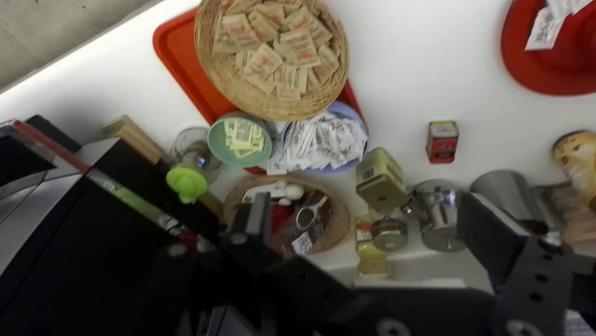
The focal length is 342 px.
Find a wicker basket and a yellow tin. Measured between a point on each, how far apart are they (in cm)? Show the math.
Wicker basket: pixel (274, 100), depth ~ 58.5 cm
Yellow tin: pixel (382, 182), depth ~ 62.8 cm
Offset in the image plane ~ 24.1 cm
Depth offset = 62.8 - 58.5 = 4.3 cm
Distance = sqrt(offset in the image plane**2 + depth offset**2) = sqrt(24.1**2 + 4.3**2) = 24.5 cm
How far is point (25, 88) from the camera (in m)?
0.679
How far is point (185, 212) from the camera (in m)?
0.745
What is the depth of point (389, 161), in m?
0.678
